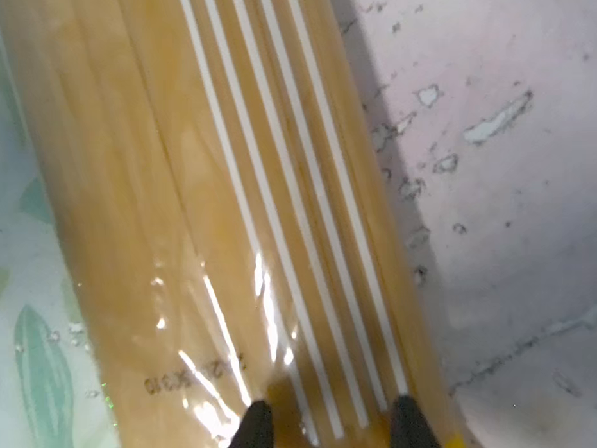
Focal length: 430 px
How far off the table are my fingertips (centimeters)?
2.1 cm
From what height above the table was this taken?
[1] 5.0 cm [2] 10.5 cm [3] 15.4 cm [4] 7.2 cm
2
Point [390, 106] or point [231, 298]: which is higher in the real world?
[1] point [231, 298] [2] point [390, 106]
1
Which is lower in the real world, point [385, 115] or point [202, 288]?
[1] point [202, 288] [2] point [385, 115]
2
